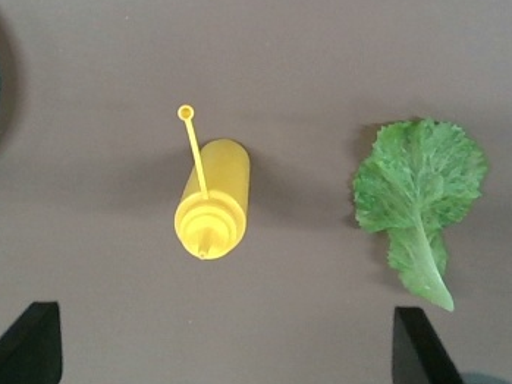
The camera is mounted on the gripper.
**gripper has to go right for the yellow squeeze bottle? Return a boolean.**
False

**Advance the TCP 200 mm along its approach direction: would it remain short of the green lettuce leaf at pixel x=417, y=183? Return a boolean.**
True

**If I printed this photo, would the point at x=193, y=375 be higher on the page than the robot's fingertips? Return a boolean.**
False

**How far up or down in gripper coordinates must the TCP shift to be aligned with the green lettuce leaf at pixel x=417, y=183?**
Down by 42 mm

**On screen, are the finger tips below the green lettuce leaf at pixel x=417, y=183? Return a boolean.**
True

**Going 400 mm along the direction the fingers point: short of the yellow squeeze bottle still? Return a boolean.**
False

